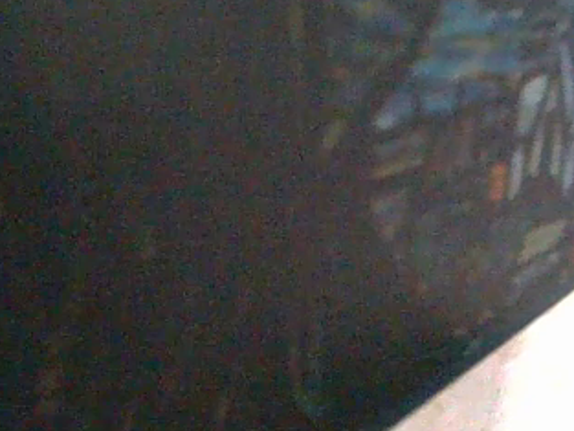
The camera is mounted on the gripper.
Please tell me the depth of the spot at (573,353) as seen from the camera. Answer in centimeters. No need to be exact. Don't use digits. thirty-five centimetres
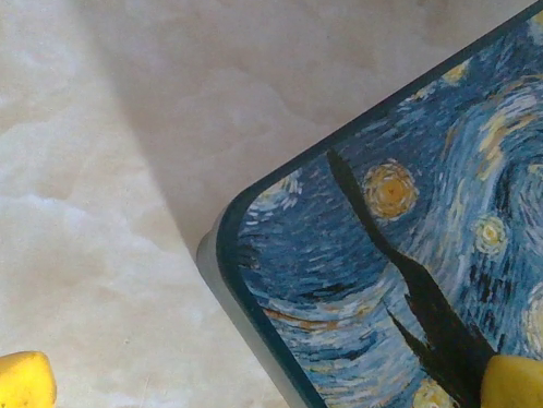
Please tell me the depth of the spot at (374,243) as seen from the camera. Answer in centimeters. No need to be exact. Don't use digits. nine centimetres
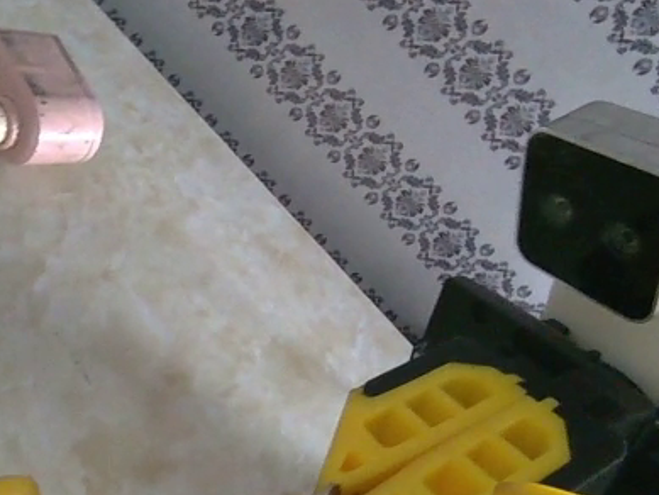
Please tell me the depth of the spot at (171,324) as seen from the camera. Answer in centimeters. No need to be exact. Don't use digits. forty-six centimetres
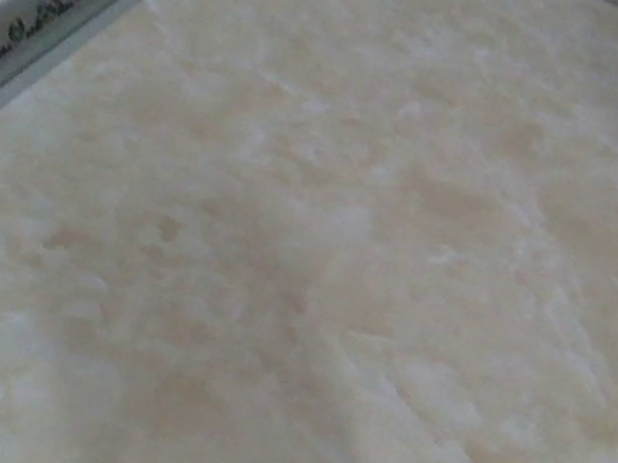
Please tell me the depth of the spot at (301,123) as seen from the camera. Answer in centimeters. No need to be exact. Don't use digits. thirty-eight centimetres
